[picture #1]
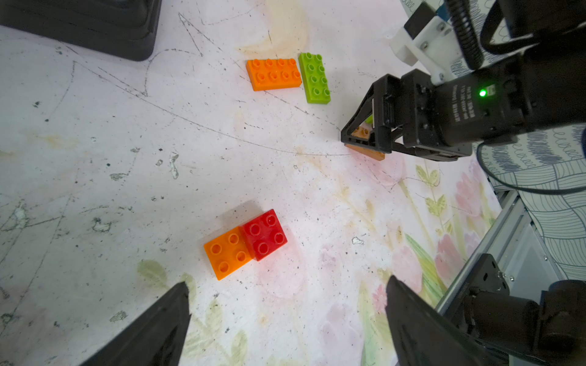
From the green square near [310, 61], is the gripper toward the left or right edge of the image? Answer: Left.
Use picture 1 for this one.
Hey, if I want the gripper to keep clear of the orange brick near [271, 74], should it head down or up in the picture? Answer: Down.
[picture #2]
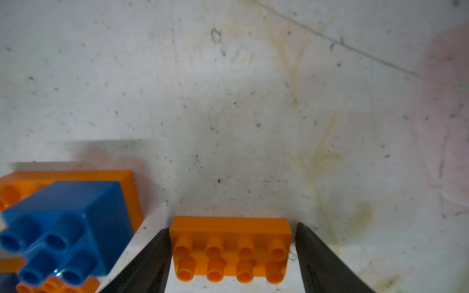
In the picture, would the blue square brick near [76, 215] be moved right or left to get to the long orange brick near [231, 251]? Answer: Right.
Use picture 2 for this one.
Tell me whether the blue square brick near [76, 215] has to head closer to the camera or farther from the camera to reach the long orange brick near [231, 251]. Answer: Farther.
